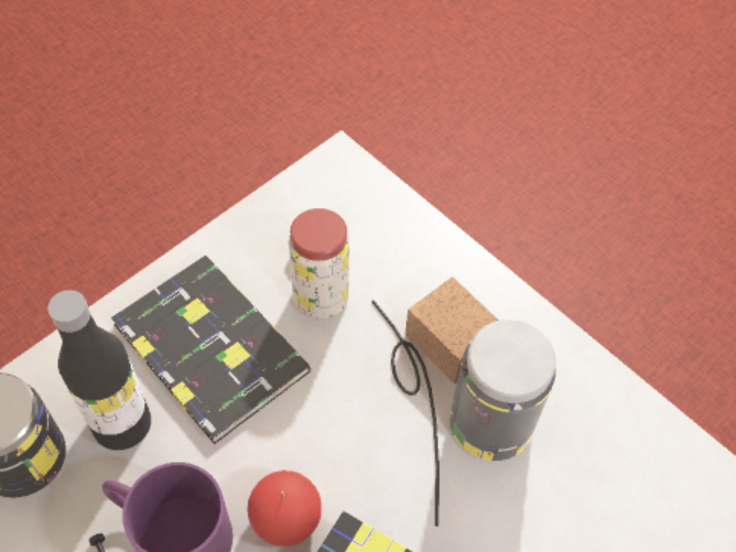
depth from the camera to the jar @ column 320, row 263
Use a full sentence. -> Looking through the camera, the jar @ column 320, row 263 is about 37.4 in away.
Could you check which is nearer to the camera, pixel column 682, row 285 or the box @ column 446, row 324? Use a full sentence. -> Weighing pixel column 682, row 285 against the box @ column 446, row 324 for camera distance, the nearer is the box @ column 446, row 324.
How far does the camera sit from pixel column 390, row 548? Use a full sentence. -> The distance from the camera to pixel column 390, row 548 comes out to 33.5 in.
